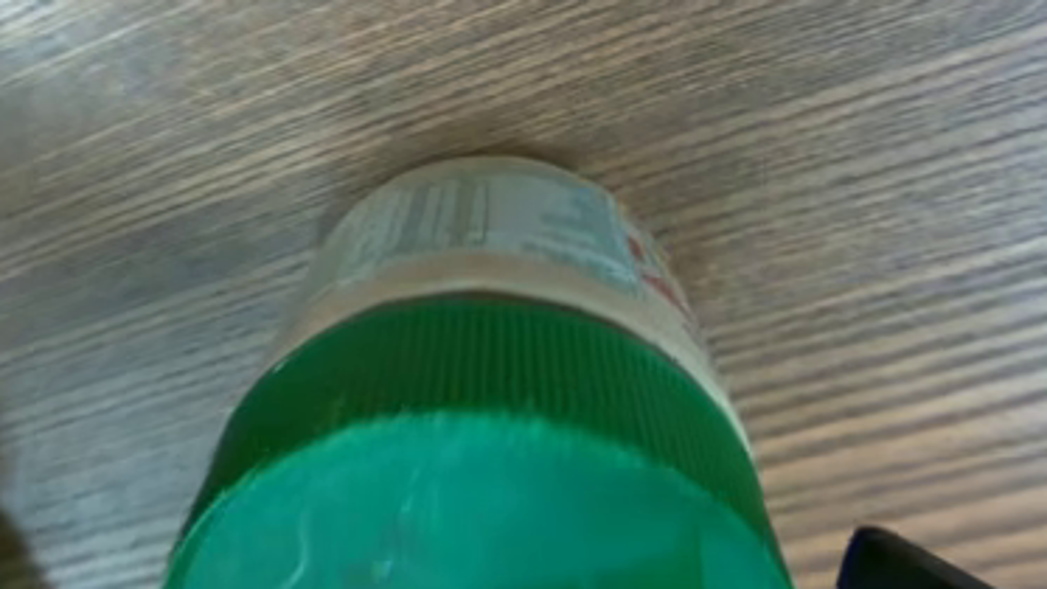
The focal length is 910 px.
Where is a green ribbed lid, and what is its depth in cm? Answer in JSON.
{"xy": [475, 570], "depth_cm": 8.3}
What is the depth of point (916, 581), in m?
0.081
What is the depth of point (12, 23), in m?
0.159
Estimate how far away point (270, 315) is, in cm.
17.4
